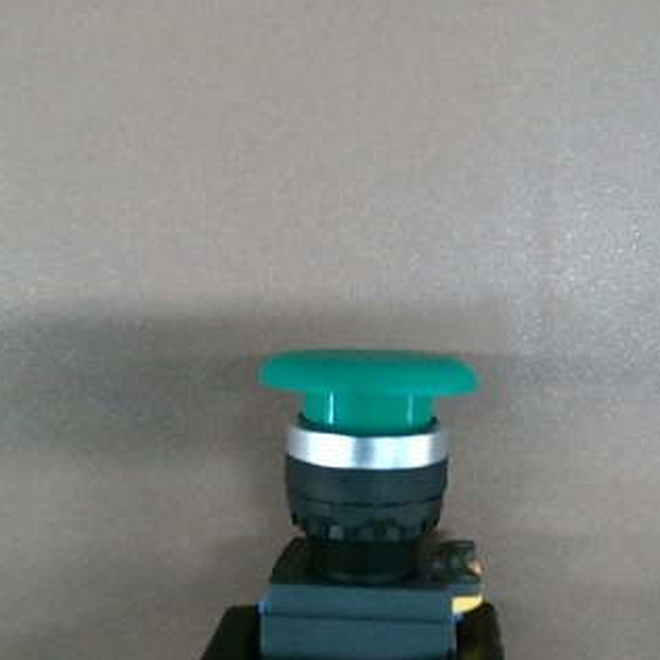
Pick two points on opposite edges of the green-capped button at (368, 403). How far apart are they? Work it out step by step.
Real span: about 1.5 cm
Endpoints: (368, 350), (368, 434)
Apparent span = 434 - 350 = 84 px
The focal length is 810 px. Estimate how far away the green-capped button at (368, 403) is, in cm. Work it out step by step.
Distance from the camera = focal length * real span / apparent span = 810 * 1.5 / 84 = 14.5 cm
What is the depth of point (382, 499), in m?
0.139
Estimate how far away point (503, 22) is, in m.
0.166
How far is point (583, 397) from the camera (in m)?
0.170
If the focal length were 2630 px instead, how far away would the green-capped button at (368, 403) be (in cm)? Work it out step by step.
Distance from the camera = focal length * real span / apparent span = 2630 * 1.5 / 84 = 47.0 cm
